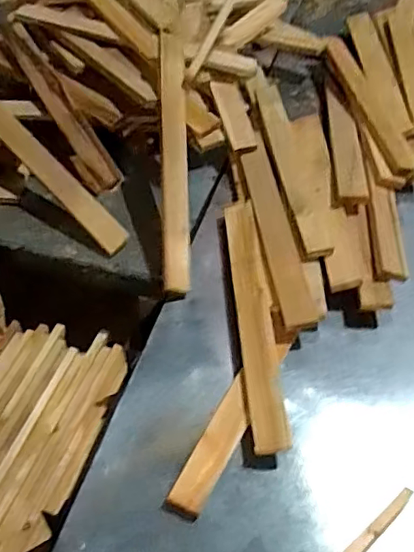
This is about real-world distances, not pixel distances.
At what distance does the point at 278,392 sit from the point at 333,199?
40.5 cm

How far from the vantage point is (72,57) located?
118.4 centimetres

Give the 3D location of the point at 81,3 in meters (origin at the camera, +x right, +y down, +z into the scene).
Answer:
(-0.281, -0.556, 1.315)

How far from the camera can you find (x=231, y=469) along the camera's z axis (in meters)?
0.705

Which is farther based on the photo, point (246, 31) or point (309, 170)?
point (246, 31)

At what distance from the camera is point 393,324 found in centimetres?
90.8

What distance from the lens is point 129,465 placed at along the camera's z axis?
27.56 inches

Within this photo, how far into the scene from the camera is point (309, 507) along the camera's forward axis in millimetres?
680

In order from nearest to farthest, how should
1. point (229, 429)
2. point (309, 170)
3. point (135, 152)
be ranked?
point (229, 429) → point (309, 170) → point (135, 152)

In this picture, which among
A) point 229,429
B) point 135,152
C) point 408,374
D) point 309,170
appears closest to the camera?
point 229,429

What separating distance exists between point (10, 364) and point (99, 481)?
35.7 cm

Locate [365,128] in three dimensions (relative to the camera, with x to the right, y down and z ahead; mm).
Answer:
(300, -265, 1229)

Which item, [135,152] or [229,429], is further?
[135,152]

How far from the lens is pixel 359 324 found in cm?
90.3

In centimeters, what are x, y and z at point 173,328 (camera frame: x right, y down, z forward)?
(-5.5, 9.1, 88.6)

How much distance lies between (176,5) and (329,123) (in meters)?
0.425

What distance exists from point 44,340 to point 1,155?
386mm

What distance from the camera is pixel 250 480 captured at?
700 millimetres

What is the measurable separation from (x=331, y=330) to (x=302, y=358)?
0.243 ft

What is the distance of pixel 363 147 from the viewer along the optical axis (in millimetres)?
1168

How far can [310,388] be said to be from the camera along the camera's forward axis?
0.818 meters

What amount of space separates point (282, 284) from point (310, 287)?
0.043 m
